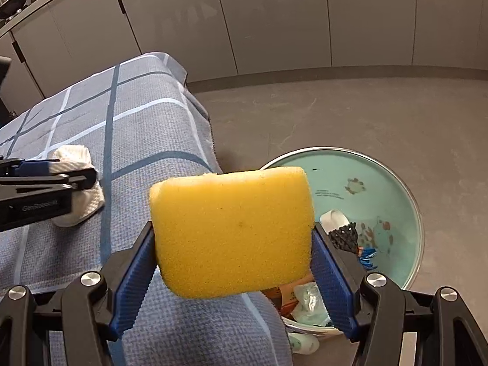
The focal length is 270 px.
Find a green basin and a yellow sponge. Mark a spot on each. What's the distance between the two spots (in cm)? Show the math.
Green basin: pixel (401, 195), depth ~ 27.0 cm
Yellow sponge: pixel (233, 230), depth ~ 10.2 cm
Gap across the image ~ 19.9 cm
Depth gap = 27.0 - 10.2 = 16.8 cm
Total distance = sqrt(gap across the image**2 + depth gap**2) = sqrt(19.9**2 + 16.8**2) = 26.0 cm
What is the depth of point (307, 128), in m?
0.979
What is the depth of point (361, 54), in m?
1.033
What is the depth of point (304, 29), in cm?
100.5
